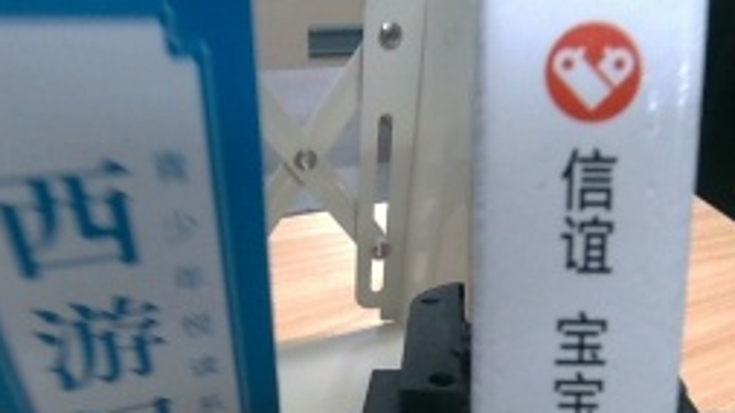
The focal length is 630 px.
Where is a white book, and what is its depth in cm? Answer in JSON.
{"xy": [591, 71], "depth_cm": 5.6}
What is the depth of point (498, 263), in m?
0.060
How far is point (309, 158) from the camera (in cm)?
26.5
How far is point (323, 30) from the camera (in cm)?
139.2
